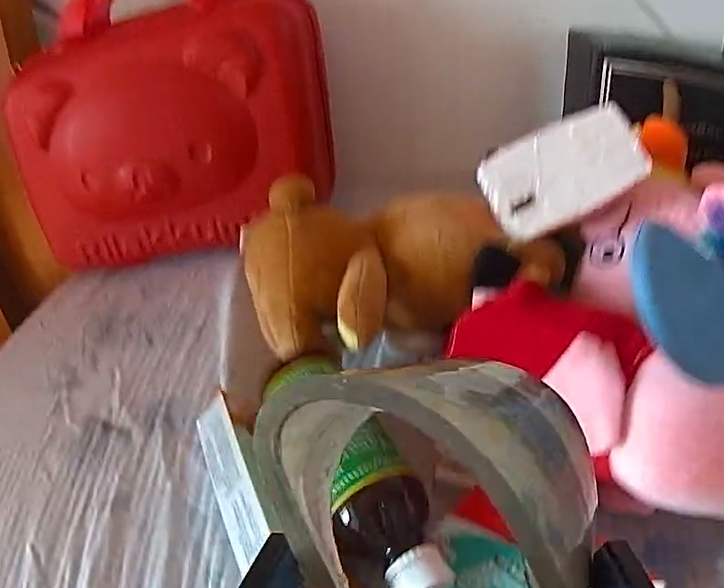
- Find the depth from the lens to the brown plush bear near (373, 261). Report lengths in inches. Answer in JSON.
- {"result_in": 12.8}
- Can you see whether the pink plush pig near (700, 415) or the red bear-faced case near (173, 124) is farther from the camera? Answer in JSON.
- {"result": "red bear-faced case"}
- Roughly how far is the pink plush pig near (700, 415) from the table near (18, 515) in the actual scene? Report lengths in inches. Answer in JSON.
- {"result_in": 15.9}
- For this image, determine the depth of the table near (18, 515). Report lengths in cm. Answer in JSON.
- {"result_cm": 30.9}
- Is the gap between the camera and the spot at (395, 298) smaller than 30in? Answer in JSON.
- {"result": true}
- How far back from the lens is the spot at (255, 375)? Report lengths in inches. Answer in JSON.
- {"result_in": 15.2}
